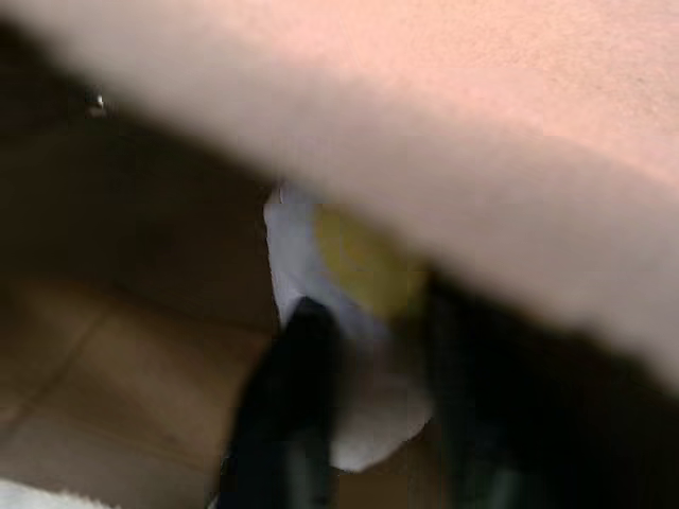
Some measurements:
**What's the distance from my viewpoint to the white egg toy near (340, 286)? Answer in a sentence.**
From the viewpoint of this photo, the white egg toy near (340, 286) is 0.086 meters away.

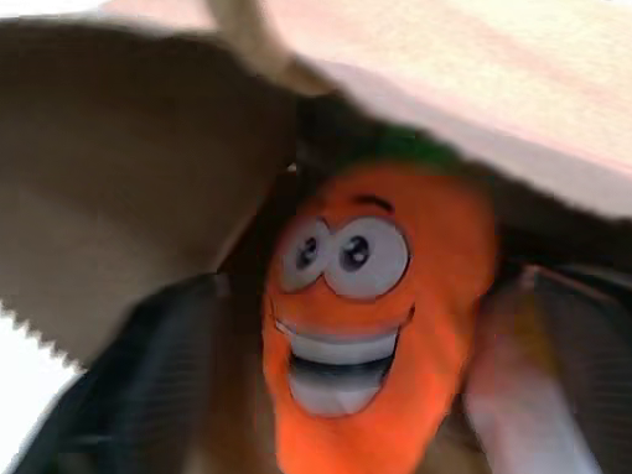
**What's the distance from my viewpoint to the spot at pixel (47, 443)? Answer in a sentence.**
From the viewpoint of this photo, the spot at pixel (47, 443) is 0.058 meters away.

